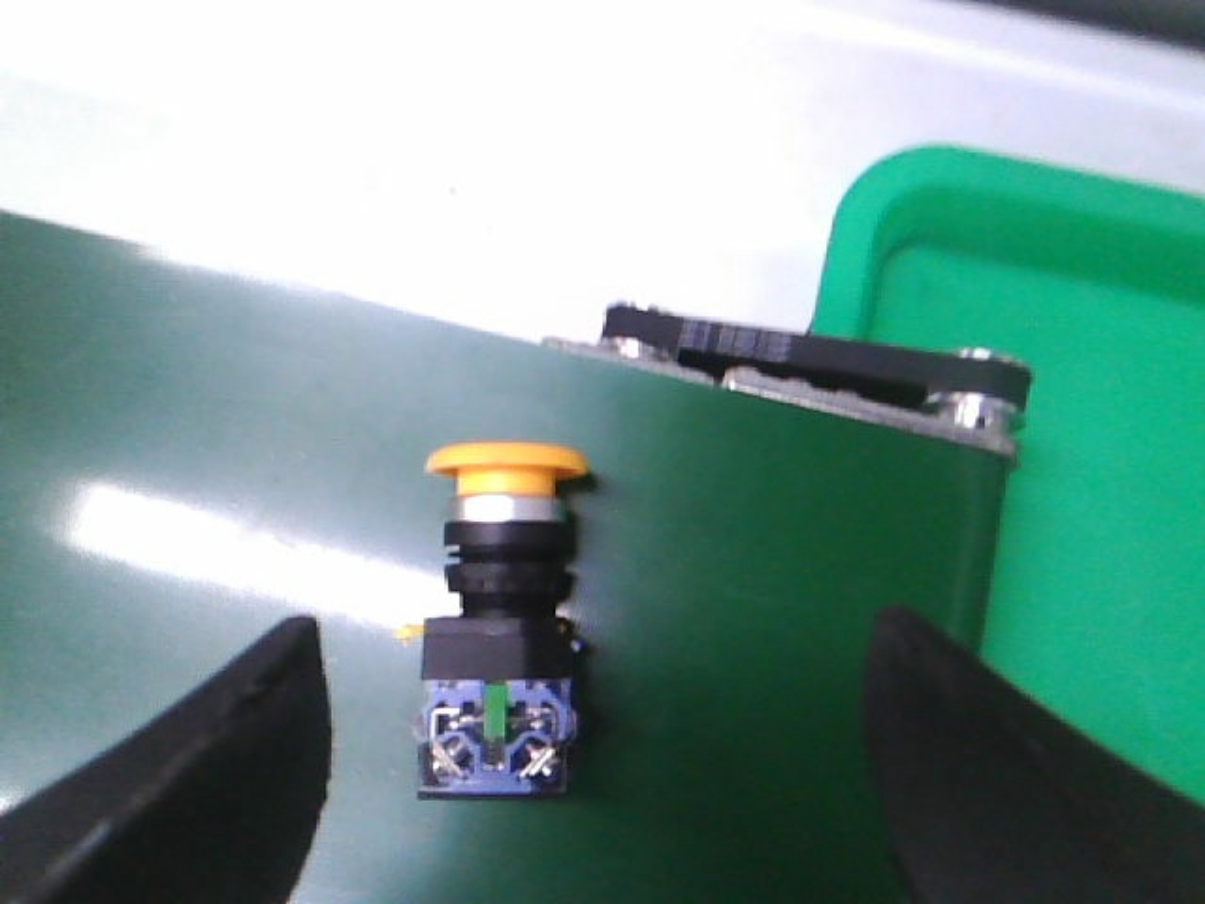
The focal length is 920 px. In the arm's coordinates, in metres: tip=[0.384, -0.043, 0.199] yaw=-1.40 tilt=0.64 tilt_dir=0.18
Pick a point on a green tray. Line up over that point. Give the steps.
Green tray: at (1068, 272)
Going straight down, the gripper lands at: (624, 691)
Offset right in the picture ≈ 0.159 m
Offset up in the picture ≈ 0.139 m
Picture right, in the arm's axes = (cos(yaw), sin(yaw)) = (cos(-1.40), sin(-1.40)) = (0.170, -0.985)
Picture up, in the arm's axes = (-sin(yaw), cos(yaw)) = (0.985, 0.170)
Move = offset right × picture right + offset up × picture up = 0.159 × (0.170, -0.985) + 0.139 × (0.985, 0.170) = (0.164, -0.133) m
New position = tip + move = (0.384, -0.043) + (0.164, -0.133) = (0.548, -0.176) m
Distance to move = √(0.164² + (-0.133)²) = 0.211 m
Lined up before the move (within 0.02 m)? 0.211 ≥ 0.02, so no
